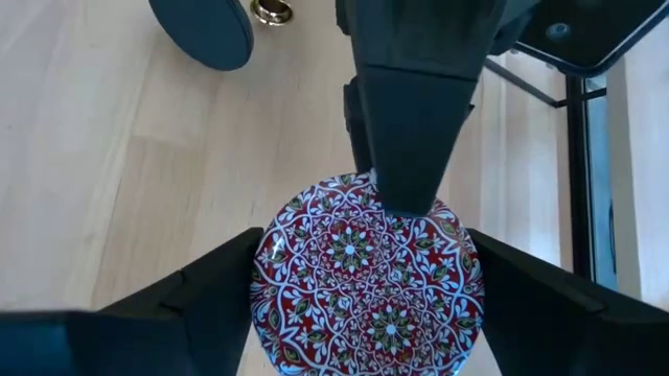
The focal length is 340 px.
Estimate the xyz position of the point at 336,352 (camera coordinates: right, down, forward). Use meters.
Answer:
(0.001, 0.040, 0.081)

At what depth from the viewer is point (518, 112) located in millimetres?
425

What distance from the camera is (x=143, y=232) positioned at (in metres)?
0.203

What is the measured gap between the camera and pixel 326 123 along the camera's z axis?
0.278m

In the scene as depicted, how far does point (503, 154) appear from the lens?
0.398m

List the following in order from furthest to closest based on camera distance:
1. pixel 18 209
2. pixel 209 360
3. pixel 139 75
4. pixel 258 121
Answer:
pixel 258 121, pixel 139 75, pixel 18 209, pixel 209 360

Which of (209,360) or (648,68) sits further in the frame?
(648,68)

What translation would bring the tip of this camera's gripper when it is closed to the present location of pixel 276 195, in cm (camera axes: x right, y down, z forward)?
(-5.2, -1.2, 14.0)

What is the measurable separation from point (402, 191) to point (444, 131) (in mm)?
17

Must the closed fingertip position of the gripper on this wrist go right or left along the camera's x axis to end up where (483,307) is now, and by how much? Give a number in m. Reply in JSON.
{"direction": "right", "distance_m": 0.029}

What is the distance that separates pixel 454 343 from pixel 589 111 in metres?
0.562

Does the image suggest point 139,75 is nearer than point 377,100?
No

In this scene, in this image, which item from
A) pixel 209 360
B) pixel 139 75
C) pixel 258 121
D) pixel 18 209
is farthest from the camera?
pixel 258 121

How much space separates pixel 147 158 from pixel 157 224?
0.135 ft

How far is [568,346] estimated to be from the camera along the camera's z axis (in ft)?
0.207

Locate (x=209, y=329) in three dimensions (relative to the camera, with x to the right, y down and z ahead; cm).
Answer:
(-2.5, 2.9, 6.8)

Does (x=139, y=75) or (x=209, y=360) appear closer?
(x=209, y=360)

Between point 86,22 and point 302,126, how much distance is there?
14.9 cm

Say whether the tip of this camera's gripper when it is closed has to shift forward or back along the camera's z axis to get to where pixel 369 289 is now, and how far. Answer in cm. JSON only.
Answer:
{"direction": "back", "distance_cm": 2.8}

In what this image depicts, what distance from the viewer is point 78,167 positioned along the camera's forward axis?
19.0 centimetres

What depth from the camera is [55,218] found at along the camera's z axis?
0.182m

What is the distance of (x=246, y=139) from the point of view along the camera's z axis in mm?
242

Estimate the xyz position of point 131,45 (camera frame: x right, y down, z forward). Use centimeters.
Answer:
(-12.7, -8.8, 21.1)

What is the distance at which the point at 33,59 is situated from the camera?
7.32 inches

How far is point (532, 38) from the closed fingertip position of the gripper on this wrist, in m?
0.118

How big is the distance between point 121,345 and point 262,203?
7.91 inches

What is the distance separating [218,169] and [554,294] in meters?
0.206
